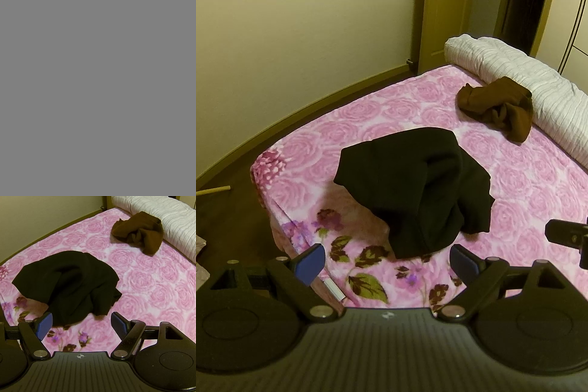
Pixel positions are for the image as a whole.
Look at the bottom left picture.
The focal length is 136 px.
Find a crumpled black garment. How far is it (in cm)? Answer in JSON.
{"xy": [69, 286], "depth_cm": 44.4}
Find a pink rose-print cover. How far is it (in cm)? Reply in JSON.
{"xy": [163, 283], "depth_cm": 51.0}
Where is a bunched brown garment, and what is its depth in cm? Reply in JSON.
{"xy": [139, 232], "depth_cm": 59.3}
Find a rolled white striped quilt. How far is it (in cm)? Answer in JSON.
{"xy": [180, 223], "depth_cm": 55.6}
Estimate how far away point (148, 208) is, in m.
0.653
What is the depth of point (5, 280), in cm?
59.9
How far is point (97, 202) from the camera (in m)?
1.699
